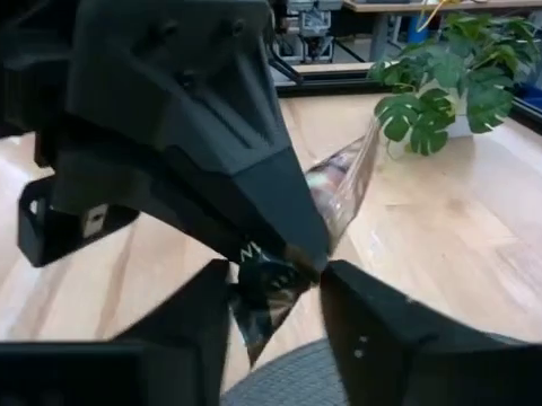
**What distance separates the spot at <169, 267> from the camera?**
0.28 m

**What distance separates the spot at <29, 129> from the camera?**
0.10 m

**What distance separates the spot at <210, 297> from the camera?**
0.07 m

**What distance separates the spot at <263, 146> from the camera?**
0.10 m

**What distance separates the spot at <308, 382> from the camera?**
0.21 m

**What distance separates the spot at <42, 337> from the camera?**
0.23 m

